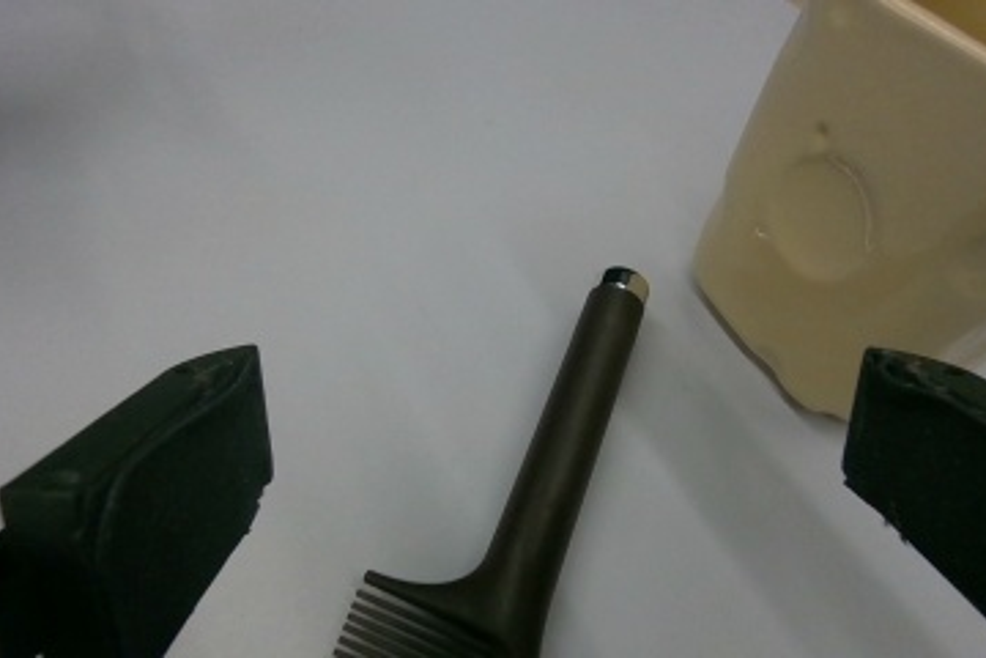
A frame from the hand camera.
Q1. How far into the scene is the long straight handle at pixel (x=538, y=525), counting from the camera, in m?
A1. Measured from the camera, the long straight handle at pixel (x=538, y=525) is 0.15 m away.

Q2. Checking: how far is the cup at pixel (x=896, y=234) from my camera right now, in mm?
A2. Along the camera's viewing axis, the cup at pixel (x=896, y=234) is 133 mm out.

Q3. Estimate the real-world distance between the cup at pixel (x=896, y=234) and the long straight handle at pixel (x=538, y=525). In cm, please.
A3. The vector from the cup at pixel (x=896, y=234) to the long straight handle at pixel (x=538, y=525) has a length of 11 cm.

